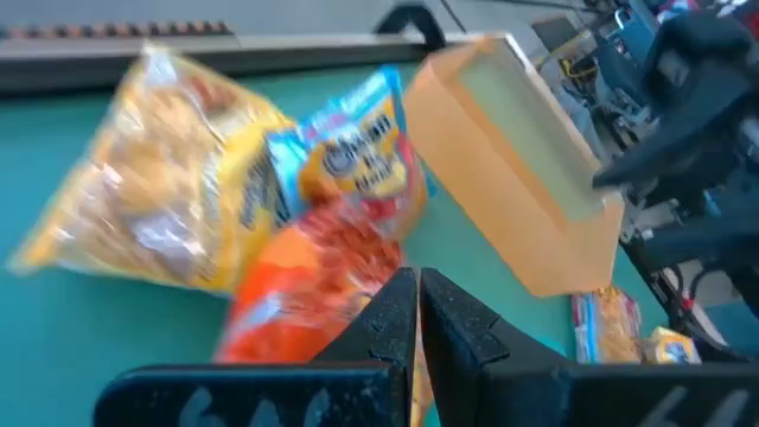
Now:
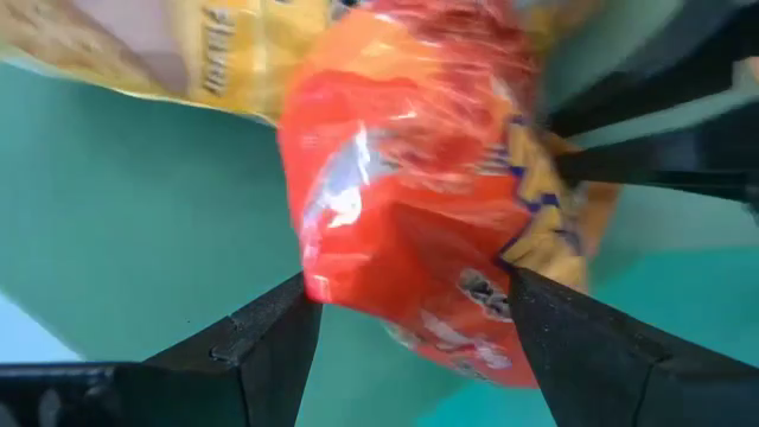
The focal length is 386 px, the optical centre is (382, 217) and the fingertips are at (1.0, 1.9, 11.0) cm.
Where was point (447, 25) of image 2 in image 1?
[333, 237]
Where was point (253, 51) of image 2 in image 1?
[232, 256]
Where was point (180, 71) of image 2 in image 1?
[189, 268]
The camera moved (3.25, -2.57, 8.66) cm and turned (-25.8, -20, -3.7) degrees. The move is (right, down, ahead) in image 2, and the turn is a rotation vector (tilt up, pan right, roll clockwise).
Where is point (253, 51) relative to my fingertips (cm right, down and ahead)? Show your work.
Same point in image 1: (232, 256)
Lens distortion: small
Without the rotation = (232, 256) rotated by (25.8, 20, 3.7) degrees = (375, 73)
Shift in x = 375 − 253 = 122 px
Pixels from centre = 375 − 382 = -7 px
Depth = (focal length × move right − pixels from centre × move ahead) ÷ shift = (386 × 3.25 − (-7) × 8.66) ÷ 122 = (1254.5 − (-60.62)) ÷ 122 = 1315.12 ÷ 122 = 10.8 cm
Right of the camera = (x − centre x) × depth ÷ focal length = (253 − 382) × 10.8 ÷ 386 = -3.6 cm
Down from the camera = (y − centre y) × depth ÷ focal length = (51 − 217) × 10.8 ÷ 386 = -4.6 cm
Offset = (right, down, depth) − fingertips = (-3.6, -4.6, 10.8) − (1.0, 1.9, 11.0) = (-4.6, -6.5, -0.2) cm
Between the fingers? no
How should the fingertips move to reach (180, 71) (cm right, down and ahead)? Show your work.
Same point in image 1: (189, 268)
Lens distortion: small
Without the rotation = (189, 268) rotated by (25.8, 20, 3.7) degrees = (337, 84)
Shift in x = 337 − 180 = 157 px
Pixels from centre = 337 − 382 = -45 px
Depth = (focal length × move right − pixels from centre × move ahead) ÷ shift = (386 × 3.25 − (-45) × 8.66) ÷ 157 = (1254.5 − (-389.7)) ÷ 157 = 1644.2 ÷ 157 = 10.5 cm
Right of the camera = (x − centre x) × depth ÷ focal length = (180 − 382) × 10.5 ÷ 386 = -5.5 cm
Down from the camera = (y − centre y) × depth ÷ focal length = (71 − 217) × 10.5 ÷ 386 = -4.0 cm
Offset = (right, down, depth) − fingertips = (-5.5, -4.0, 10.5) − (1.0, 1.9, 11.0) = (-6.5, -5.9, -0.5) cm
Between the fingers? no
